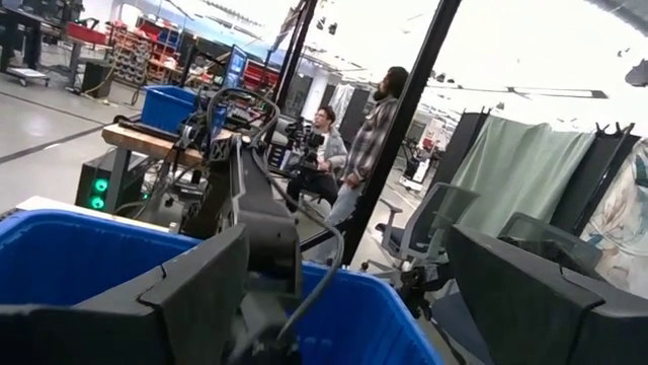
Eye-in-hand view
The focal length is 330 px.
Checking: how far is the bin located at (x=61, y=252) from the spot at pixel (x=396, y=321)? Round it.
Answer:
49 centimeters.
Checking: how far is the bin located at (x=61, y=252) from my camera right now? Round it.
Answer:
43 centimeters.
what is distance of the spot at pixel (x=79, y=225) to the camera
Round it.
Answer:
45 centimeters.
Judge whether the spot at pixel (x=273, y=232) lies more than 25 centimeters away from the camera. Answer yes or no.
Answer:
Yes.
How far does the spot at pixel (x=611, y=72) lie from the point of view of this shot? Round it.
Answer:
327 centimeters.
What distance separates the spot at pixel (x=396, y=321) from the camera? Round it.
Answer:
53 centimeters.
